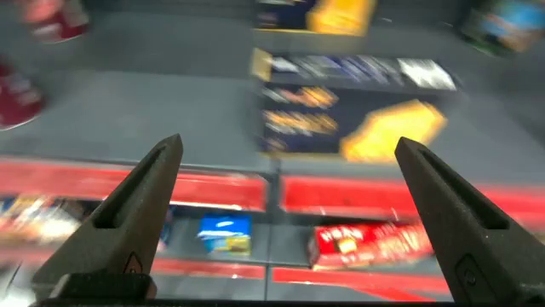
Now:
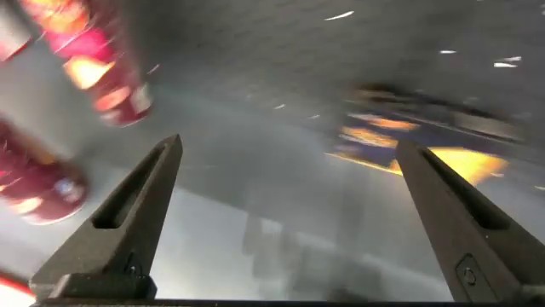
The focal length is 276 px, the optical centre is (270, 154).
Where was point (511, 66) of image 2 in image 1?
out of view
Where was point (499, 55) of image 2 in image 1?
out of view
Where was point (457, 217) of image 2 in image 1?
on the gripper
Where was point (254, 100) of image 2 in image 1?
out of view
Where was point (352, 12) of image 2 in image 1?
out of view
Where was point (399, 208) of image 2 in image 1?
[325, 48]
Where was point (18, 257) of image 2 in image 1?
out of view
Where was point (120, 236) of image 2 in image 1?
on the gripper
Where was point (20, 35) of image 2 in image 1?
out of view
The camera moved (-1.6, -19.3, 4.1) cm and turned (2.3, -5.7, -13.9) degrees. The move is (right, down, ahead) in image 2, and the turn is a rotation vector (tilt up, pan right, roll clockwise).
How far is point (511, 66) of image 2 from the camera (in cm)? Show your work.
Match in image 1: out of view, so can't triangulate
Estimated depth: about 27.9 cm
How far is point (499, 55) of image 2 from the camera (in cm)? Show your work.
Match in image 1: out of view, so can't triangulate
Estimated depth: about 27.4 cm
